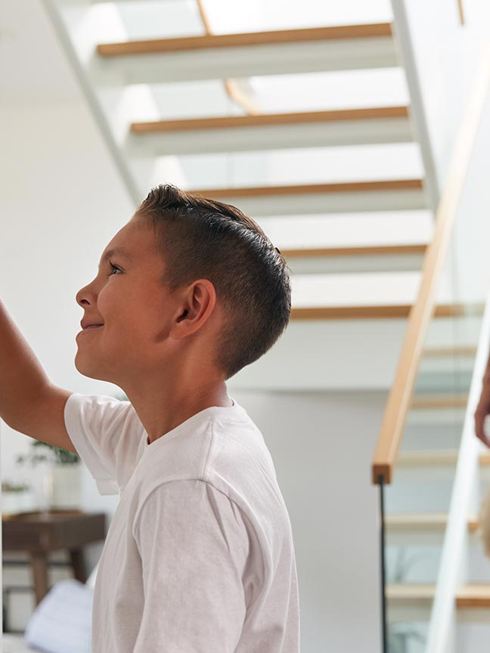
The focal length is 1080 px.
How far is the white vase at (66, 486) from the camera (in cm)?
578.9
